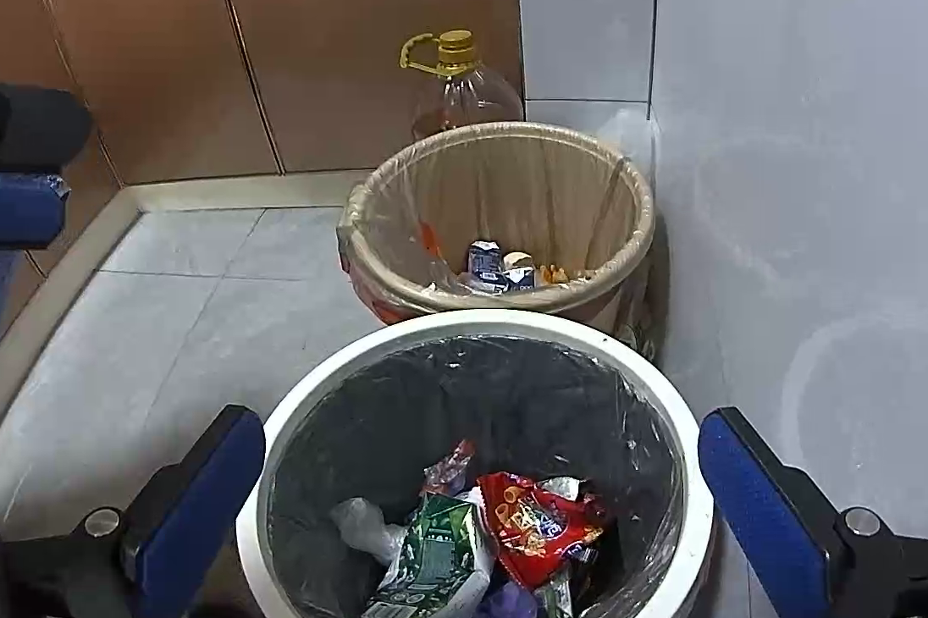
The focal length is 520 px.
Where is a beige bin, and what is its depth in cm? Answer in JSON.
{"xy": [549, 191], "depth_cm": 59.8}
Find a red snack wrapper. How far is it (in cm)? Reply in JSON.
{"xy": [539, 527], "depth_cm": 30.1}
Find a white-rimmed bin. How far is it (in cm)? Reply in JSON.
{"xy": [549, 394], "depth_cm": 35.3}
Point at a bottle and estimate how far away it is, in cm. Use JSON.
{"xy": [459, 92], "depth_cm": 65.2}
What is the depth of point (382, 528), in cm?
32.3
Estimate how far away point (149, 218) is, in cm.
100.8
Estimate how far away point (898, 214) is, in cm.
11.8
